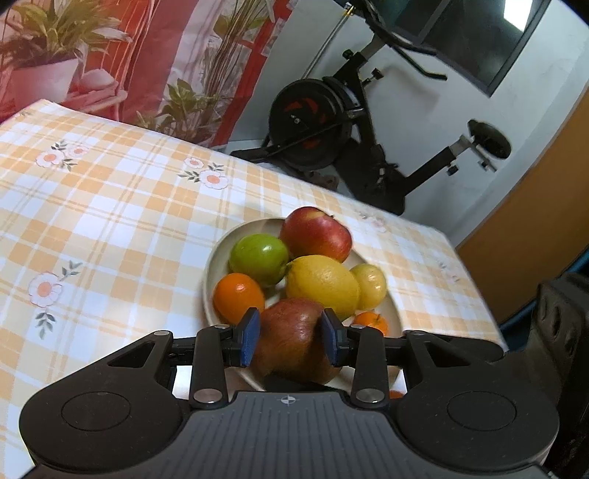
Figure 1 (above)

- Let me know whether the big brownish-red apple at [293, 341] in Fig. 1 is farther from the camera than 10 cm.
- Yes
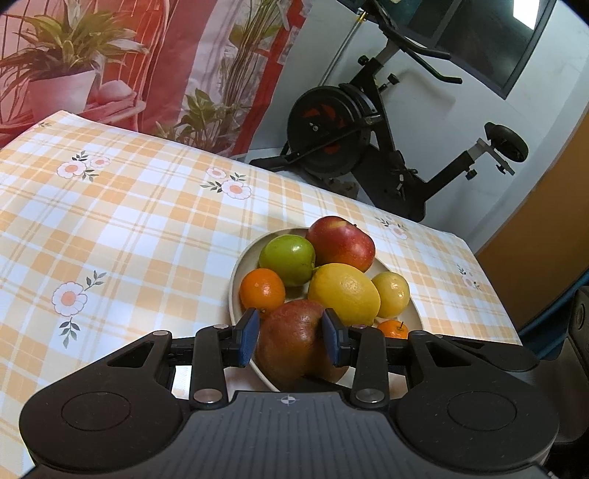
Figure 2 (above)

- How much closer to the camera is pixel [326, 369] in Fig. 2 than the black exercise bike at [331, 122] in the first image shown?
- 100.1 cm
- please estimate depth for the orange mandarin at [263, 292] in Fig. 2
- 19.9 cm
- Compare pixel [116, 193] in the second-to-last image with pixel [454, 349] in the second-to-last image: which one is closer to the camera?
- Pixel [454, 349] in the second-to-last image
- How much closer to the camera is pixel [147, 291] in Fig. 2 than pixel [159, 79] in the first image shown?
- 31.9 cm
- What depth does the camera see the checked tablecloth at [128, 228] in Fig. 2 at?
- 22.6 cm
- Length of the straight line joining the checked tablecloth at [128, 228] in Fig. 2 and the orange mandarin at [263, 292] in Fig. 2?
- 14.3 cm
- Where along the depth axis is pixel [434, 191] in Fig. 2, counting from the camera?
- 101.8 cm
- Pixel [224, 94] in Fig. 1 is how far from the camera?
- 74.9 cm
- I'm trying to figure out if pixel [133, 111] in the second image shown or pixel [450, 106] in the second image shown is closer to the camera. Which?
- Pixel [133, 111] in the second image shown
